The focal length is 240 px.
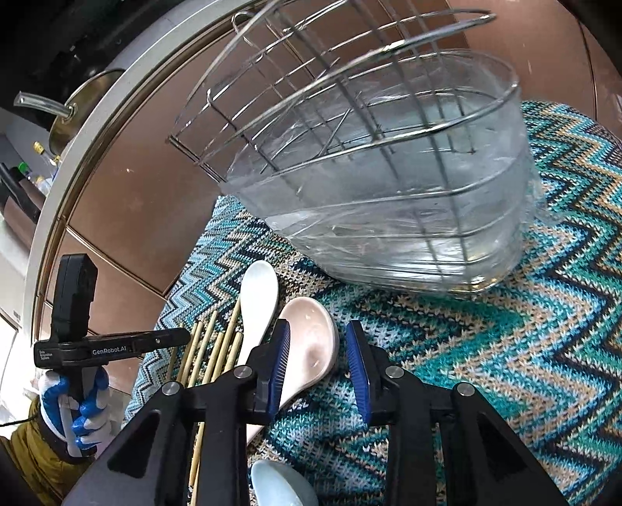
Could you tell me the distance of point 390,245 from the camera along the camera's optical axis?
9.2cm

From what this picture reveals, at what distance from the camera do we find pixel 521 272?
9.1 centimetres

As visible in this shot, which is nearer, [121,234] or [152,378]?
[152,378]

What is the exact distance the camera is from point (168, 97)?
0.940ft

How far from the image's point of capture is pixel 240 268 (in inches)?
9.67

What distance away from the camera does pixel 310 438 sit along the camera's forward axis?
0.361 ft

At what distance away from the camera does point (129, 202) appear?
1.154 feet

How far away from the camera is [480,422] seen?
4.9cm

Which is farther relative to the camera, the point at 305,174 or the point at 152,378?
the point at 152,378

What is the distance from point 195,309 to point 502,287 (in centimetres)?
30.0

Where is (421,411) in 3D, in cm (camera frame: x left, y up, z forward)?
(-3.0, -4.2, 5.6)

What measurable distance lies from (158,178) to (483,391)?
20.44 inches

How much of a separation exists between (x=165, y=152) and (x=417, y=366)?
1.576 feet

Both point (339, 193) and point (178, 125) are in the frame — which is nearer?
point (339, 193)

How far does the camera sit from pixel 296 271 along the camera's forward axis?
193mm

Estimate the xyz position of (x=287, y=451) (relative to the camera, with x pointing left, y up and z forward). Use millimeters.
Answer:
(18, -111, 111)

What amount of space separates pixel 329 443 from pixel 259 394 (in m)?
0.068
